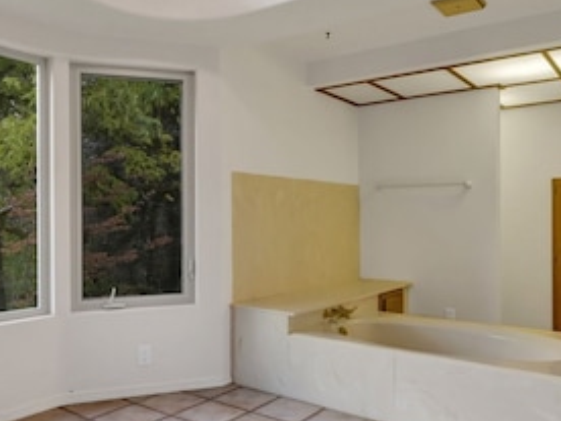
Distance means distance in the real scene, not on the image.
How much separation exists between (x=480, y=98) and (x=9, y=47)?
363 centimetres

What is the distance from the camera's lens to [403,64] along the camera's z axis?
13.4ft

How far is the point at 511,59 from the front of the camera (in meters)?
3.91

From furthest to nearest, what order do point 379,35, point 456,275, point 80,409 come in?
point 456,275, point 379,35, point 80,409

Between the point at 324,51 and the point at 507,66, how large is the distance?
1.33m

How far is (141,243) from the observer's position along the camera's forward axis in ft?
12.0

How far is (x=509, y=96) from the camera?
5024 millimetres

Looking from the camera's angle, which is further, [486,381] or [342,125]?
[342,125]

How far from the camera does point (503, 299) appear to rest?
5.71 meters

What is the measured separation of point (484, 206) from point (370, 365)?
218 centimetres

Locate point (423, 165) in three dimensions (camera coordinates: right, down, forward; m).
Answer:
(1.27, -0.39, 4.98)

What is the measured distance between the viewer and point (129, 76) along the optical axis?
144 inches

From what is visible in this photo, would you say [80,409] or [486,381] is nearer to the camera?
[486,381]

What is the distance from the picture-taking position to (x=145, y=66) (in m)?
3.61

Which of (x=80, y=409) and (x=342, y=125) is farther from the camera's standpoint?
(x=342, y=125)

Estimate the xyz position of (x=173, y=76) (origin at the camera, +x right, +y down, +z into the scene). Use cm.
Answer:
(-73, -91, 376)

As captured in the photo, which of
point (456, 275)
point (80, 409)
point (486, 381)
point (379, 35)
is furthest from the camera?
point (456, 275)

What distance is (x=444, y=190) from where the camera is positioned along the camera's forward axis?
491cm

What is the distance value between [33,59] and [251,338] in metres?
2.25

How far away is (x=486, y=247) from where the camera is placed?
4720 mm

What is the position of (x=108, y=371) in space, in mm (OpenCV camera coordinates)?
(-1108, 1036, 3489)

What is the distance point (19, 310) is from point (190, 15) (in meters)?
2.01

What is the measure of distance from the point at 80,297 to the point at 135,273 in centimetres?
38
